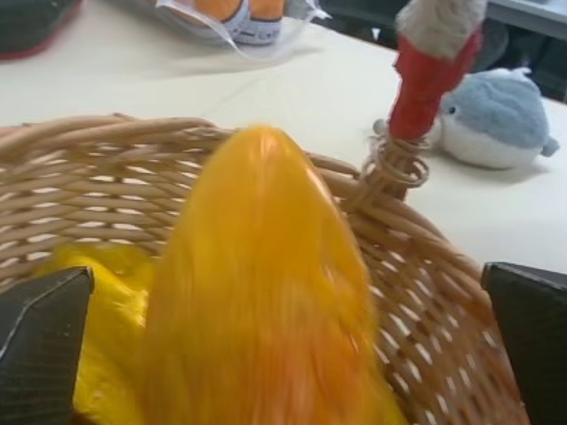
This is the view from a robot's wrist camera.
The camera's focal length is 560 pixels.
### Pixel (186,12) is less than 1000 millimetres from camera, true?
yes

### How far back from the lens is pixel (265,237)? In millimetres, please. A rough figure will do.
103 millimetres

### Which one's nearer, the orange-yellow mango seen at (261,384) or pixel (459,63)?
the orange-yellow mango seen at (261,384)

